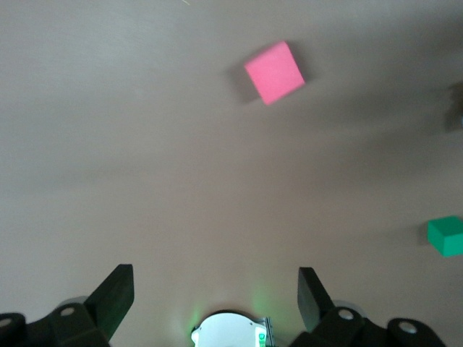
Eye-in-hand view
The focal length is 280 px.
### If you trim the photo inward from its right edge, which gets cut off first, the pink cube at column 273, row 72 or the green cube at column 444, row 230?
the green cube

### If a horizontal line sweeps down the photo from its top edge, which would it touch first, the green cube at column 444, row 230 or the pink cube at column 273, row 72?
the pink cube

### A crop window is centered on the green cube at column 444, row 230. To re-center it on the pink cube at column 273, row 72, which way should it slide, left or right?
left

